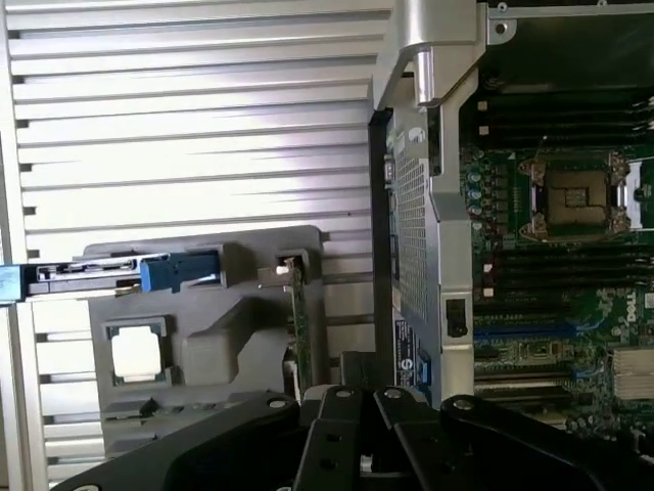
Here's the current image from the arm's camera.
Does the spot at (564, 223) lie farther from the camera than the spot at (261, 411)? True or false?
true
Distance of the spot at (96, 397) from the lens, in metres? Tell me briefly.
Roughly 0.378 meters.
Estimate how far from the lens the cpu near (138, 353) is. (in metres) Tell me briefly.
0.356 meters.
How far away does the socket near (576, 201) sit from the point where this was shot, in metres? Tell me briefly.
0.351 meters, roughly.
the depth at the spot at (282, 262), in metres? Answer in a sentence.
I'd say 0.330 meters.
